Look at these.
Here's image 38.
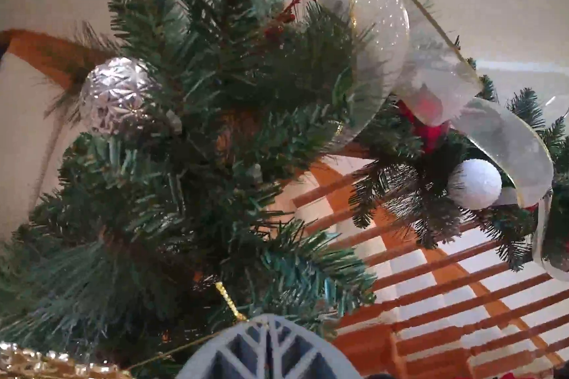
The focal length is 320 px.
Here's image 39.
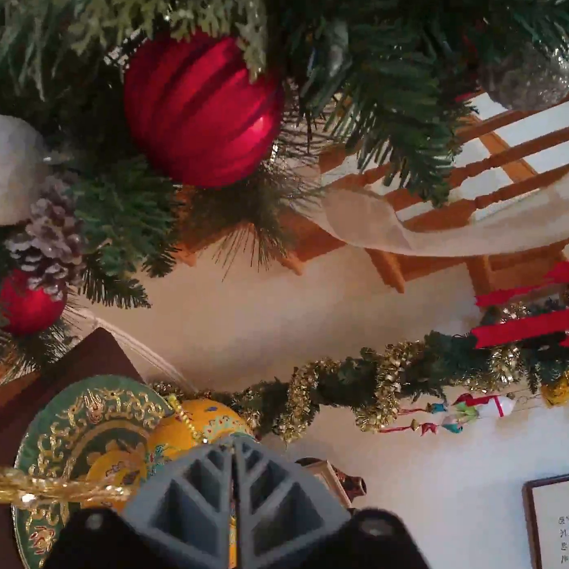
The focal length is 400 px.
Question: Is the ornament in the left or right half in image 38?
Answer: right

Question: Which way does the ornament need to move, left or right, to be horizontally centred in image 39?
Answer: right

